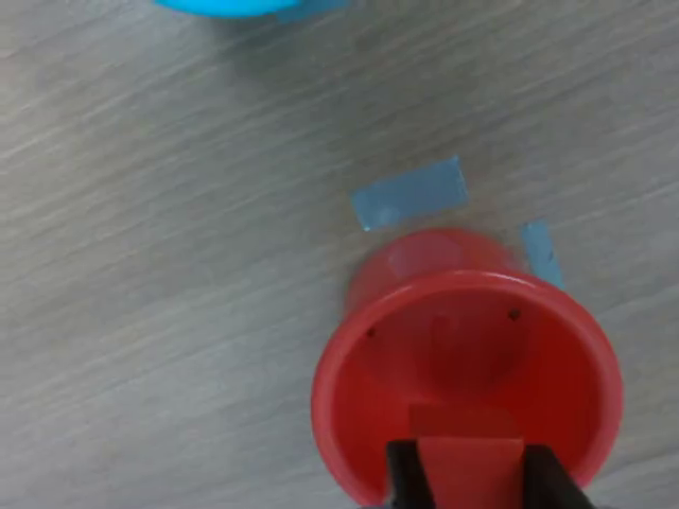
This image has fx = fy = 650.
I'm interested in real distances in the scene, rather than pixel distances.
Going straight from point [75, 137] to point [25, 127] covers 0.7 inches.
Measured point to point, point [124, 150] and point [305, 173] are 2.7 inches apart.
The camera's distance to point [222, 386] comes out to 11.3 inches.
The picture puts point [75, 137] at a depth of 9.9 inches.
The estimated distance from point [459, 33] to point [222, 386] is 6.9 inches.
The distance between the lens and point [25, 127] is 9.8 inches.
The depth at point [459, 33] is 9.2 inches.
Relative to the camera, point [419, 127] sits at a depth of 9.6 inches.
